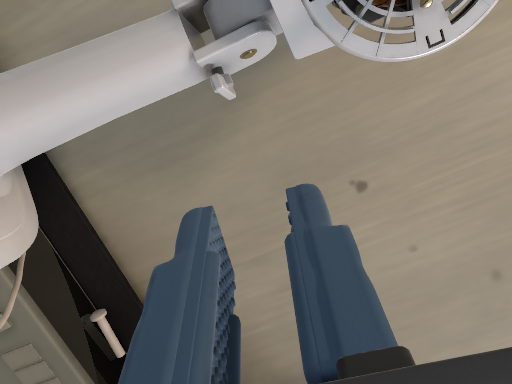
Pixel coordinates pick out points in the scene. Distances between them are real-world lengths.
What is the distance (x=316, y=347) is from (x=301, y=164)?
0.373m

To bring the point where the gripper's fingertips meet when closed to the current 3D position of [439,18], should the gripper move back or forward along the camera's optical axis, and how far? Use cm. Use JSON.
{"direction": "forward", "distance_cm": 11.1}

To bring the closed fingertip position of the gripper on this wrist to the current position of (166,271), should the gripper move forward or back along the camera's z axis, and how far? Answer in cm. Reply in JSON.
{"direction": "back", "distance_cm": 3.6}

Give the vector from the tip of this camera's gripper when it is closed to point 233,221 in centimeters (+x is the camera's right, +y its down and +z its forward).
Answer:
(-2.4, 1.7, 32.4)

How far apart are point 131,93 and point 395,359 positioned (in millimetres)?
270

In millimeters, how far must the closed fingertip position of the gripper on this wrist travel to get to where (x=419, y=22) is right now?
182

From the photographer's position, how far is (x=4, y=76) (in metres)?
0.305

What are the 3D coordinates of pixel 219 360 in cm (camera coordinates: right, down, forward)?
(-0.9, 3.9, 10.9)

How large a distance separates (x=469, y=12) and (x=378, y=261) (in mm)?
283

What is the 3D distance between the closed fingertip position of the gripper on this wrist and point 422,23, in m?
0.183

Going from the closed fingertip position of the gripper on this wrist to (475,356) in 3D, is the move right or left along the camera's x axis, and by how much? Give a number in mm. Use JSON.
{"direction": "right", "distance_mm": 28}

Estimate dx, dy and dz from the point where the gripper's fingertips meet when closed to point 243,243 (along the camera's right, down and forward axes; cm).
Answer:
(-1.4, 4.0, 33.3)

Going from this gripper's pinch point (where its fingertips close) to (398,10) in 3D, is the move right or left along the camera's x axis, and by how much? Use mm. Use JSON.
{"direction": "right", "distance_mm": 85}

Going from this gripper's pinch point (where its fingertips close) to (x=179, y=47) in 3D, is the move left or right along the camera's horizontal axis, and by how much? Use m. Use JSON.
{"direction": "left", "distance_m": 0.049}

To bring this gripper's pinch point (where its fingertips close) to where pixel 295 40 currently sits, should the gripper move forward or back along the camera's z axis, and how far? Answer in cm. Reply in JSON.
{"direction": "forward", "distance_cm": 11.6}

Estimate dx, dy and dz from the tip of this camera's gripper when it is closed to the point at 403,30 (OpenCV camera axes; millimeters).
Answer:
(82, -105, 111)

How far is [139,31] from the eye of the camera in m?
0.297

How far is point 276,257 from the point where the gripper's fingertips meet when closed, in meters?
0.342

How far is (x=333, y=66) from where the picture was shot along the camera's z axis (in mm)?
417

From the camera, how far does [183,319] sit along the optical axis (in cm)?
10.0
